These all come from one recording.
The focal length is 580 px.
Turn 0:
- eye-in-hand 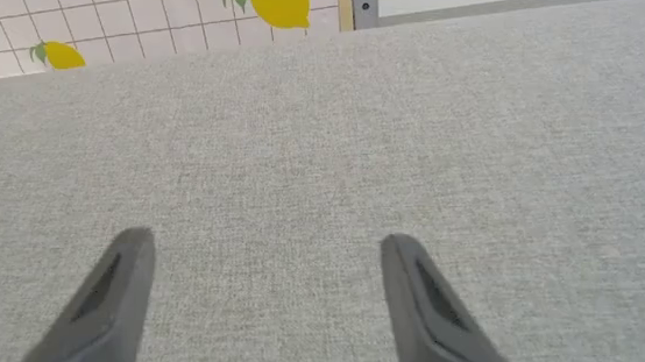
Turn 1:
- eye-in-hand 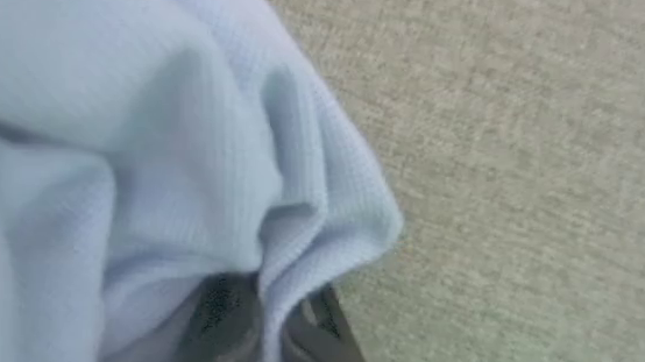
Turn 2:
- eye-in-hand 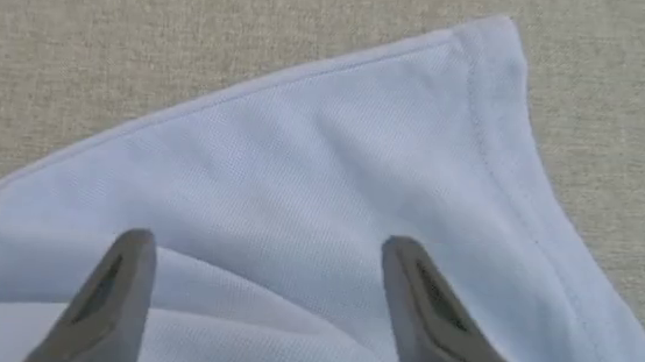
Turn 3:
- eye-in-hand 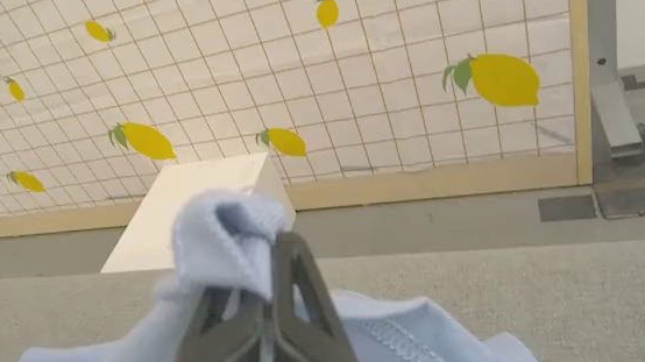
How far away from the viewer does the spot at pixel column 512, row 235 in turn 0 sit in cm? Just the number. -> 17.7
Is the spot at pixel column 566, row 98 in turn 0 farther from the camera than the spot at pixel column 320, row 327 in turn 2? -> Yes
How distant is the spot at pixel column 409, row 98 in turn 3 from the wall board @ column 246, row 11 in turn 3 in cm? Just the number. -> 26.1
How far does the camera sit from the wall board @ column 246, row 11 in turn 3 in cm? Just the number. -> 79.4
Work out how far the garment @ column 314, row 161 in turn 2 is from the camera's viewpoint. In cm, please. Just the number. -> 17.1
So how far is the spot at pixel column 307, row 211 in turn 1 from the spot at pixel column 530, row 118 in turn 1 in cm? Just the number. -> 4.0
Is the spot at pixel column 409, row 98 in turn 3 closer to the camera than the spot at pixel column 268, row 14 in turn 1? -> No
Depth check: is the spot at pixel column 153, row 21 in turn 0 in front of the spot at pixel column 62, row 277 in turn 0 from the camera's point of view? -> No
